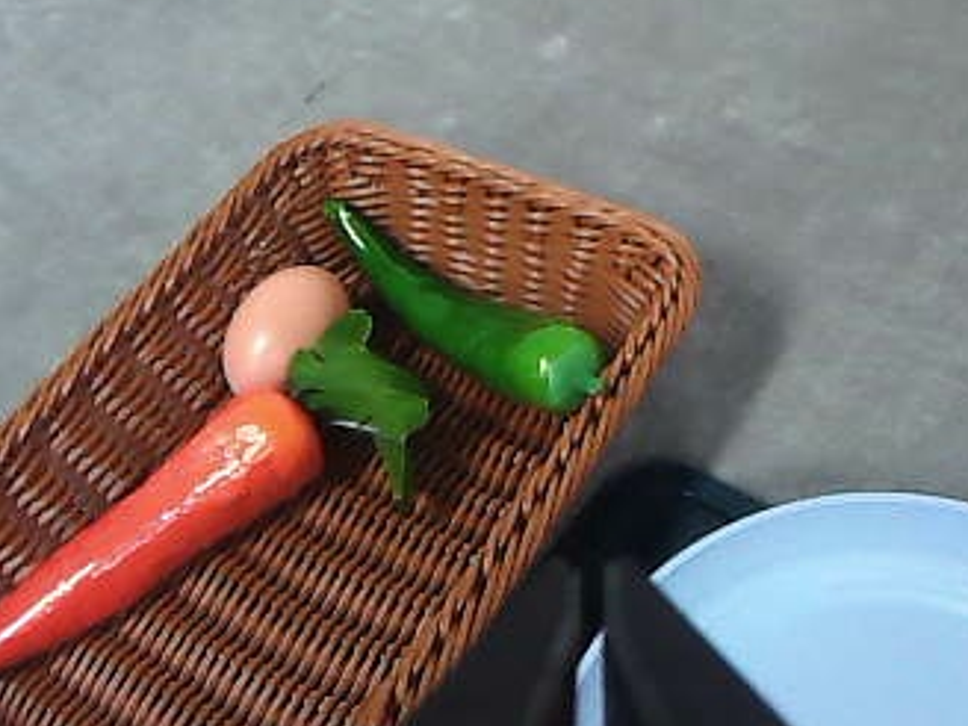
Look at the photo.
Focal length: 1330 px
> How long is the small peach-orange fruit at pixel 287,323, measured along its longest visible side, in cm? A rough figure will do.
6 cm.
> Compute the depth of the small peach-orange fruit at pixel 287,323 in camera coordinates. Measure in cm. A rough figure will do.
48 cm.
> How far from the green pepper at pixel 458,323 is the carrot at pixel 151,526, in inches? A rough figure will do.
5 in.
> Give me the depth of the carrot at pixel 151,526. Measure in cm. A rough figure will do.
45 cm.
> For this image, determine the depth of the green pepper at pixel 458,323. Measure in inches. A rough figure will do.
19 in.
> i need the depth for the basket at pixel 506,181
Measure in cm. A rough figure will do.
50 cm.
